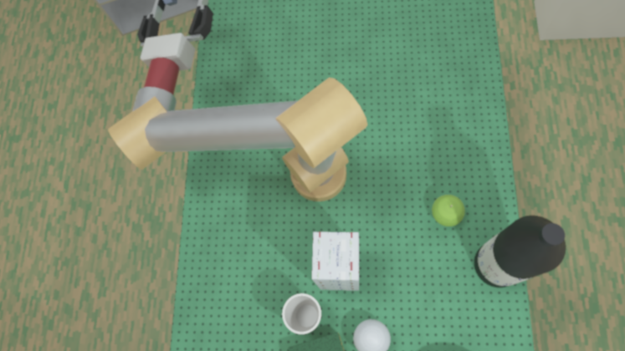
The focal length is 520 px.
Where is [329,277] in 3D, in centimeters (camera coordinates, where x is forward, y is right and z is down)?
(83.6, 2.7, 16.3)

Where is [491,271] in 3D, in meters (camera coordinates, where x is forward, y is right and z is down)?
(0.902, 0.310, 0.166)

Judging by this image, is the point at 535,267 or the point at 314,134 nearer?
the point at 314,134

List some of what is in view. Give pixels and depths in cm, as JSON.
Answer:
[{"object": "cup", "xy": [301, 313], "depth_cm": 100.4}, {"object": "ball", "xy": [371, 338], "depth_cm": 91.9}, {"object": "bottle", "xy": [520, 251], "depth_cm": 75.9}]

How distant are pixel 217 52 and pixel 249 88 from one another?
124 millimetres

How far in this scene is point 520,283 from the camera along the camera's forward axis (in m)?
0.988

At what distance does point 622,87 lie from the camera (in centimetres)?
177.5

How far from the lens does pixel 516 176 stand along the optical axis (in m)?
1.716

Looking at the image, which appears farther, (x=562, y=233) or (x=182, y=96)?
(x=182, y=96)

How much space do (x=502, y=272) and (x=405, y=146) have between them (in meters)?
0.342

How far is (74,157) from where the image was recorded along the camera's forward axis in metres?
1.882

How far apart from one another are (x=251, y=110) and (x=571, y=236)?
130.9cm

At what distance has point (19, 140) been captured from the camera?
1.923 m

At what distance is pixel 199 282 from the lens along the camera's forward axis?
1044 mm

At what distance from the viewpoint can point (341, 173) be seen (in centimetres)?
104.8

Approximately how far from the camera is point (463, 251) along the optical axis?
101.5 centimetres

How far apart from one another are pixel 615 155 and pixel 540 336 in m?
0.648
